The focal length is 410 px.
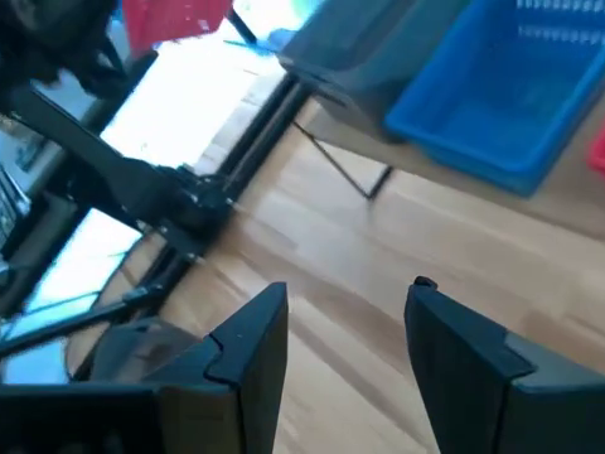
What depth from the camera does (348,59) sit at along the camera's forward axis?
0.373 m

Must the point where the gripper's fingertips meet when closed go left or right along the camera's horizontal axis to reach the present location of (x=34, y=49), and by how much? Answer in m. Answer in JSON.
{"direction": "left", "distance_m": 0.205}

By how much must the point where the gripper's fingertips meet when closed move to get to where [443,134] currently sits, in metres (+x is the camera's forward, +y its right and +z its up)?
(0.234, 0.106, 0.098)

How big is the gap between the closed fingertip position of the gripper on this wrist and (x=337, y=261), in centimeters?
43.7

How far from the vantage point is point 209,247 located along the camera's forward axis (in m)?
0.705

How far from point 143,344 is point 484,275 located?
0.480 metres

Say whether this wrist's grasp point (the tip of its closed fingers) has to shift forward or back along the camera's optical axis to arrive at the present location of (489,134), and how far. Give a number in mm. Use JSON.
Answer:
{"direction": "forward", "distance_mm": 212}

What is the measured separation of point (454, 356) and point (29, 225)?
1.135 metres

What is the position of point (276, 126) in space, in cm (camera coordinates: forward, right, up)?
(73.2, -4.6, 17.9)

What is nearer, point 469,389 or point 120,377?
point 469,389

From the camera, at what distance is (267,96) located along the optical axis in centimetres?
79.7

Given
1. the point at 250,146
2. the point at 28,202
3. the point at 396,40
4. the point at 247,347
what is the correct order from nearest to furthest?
1. the point at 247,347
2. the point at 396,40
3. the point at 250,146
4. the point at 28,202

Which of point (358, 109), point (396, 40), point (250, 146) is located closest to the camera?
point (396, 40)

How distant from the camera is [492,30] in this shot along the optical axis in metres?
0.333

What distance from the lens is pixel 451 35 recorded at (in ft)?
1.029

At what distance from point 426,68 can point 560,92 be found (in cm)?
10.2

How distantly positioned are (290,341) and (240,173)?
1.071 feet

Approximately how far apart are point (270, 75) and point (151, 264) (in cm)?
44.3

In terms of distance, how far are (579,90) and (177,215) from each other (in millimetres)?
556

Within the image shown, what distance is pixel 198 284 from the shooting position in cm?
67.8

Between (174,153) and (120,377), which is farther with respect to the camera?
(174,153)

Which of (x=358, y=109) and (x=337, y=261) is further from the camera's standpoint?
(x=337, y=261)

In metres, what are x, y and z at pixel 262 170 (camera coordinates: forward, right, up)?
(0.720, -0.069, 0.099)

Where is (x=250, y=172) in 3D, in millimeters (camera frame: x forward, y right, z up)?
(722, -92, 97)

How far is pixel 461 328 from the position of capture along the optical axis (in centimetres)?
7.6

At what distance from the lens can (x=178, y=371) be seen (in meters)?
0.061

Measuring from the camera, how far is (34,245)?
0.956 metres
